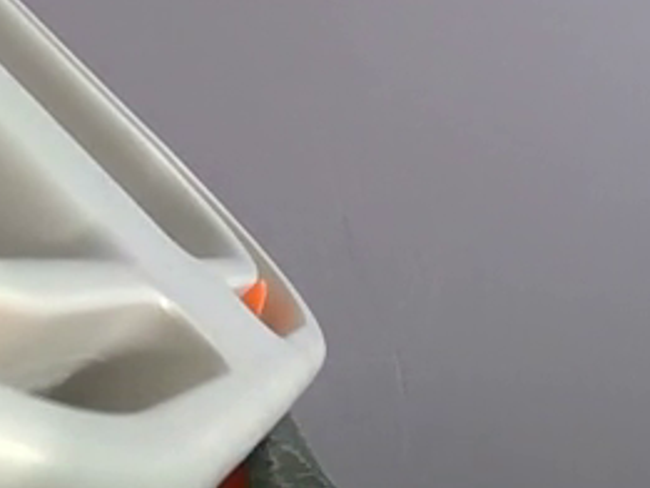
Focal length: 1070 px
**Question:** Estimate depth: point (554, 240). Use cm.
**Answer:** Measured from the camera, point (554, 240) is 64.9cm away.

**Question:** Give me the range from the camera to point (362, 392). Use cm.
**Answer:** Point (362, 392) lies at roughly 69.0cm from the camera.

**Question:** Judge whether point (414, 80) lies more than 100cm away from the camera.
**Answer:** No.

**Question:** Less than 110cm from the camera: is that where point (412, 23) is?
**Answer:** Yes.

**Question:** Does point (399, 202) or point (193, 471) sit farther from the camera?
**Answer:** Comparing point (193, 471) and point (399, 202), the more distant object is point (399, 202).

